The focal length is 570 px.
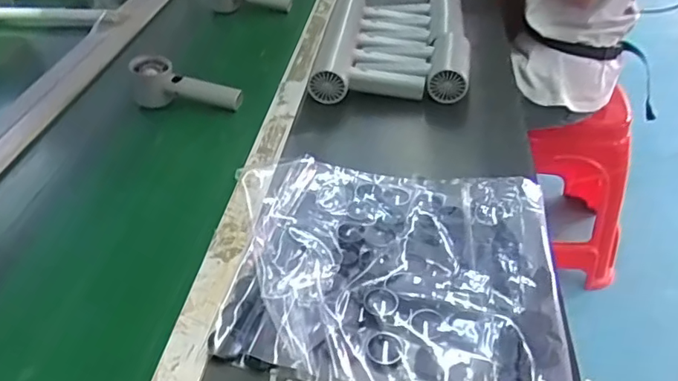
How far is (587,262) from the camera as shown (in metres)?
1.347

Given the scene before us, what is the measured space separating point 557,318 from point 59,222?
1.862ft

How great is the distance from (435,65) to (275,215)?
1.061 feet

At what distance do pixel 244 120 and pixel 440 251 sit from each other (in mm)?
375

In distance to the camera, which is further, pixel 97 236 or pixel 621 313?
pixel 621 313

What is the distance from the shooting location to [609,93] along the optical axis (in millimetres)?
1149

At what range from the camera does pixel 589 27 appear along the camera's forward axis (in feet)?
3.448

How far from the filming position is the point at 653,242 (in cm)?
152.0

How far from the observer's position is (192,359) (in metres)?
0.481

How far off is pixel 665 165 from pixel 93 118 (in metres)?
1.491

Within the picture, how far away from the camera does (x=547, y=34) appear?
1.134 metres

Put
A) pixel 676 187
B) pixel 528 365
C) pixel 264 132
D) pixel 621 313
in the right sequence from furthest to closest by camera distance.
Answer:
pixel 676 187 > pixel 621 313 > pixel 264 132 > pixel 528 365

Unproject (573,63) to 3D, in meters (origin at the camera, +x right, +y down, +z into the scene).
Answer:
(0.439, -0.237, 1.074)

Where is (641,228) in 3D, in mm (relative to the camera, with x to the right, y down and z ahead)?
(810, 100, 1532)

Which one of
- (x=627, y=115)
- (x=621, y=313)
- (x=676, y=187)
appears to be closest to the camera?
(x=627, y=115)

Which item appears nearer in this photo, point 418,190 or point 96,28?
point 418,190

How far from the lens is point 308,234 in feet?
1.887

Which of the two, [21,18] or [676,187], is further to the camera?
[676,187]

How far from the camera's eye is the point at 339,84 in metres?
0.766

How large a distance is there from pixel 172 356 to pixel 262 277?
104mm

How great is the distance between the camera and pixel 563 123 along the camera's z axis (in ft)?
3.867

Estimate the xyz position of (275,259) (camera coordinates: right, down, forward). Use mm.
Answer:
(-61, 66, 547)

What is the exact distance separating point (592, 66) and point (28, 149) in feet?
3.185
